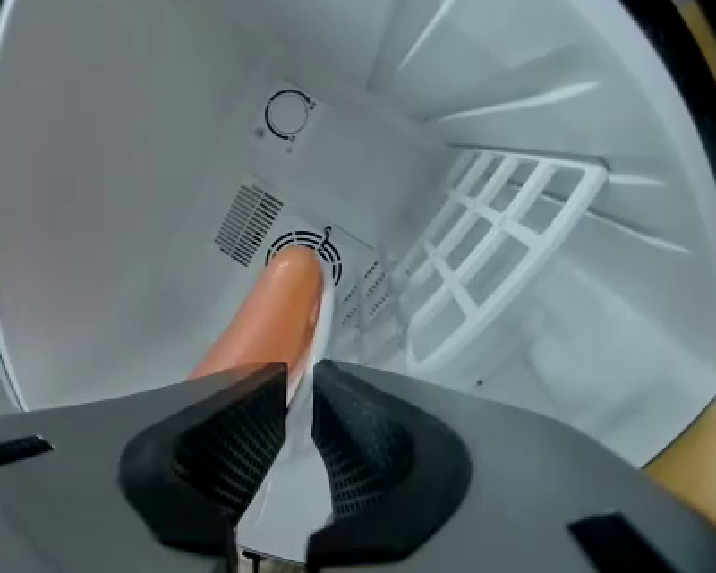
Could you estimate how far the spot at pixel column 269, row 163 is from the camera (m)?
0.226 metres.
Could you estimate how far the spot at pixel column 136, row 131 is from the camera (m)?
0.105 metres.
Could you estimate how far the spot at pixel column 485, row 149 is from the camera (m)?
0.153 metres.
Could you estimate how far the spot at pixel column 256, row 59 is from the camera (m)?
0.167 metres.
Could you estimate how far the spot at pixel column 127, row 136 is from the camera (m)?
0.101 metres.
Could you estimate how far the spot at pixel column 348, row 160 is from the camera (m)?
0.226 metres.
